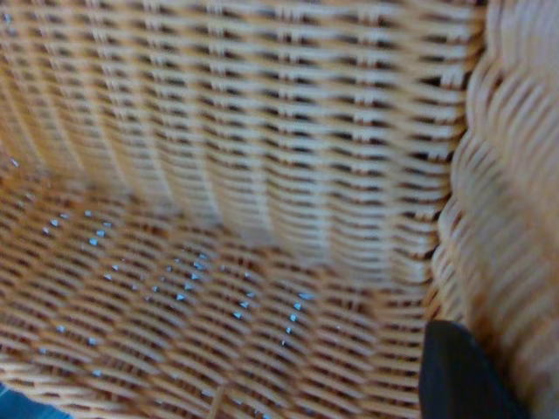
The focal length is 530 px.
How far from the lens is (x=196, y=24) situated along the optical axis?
24.7 cm
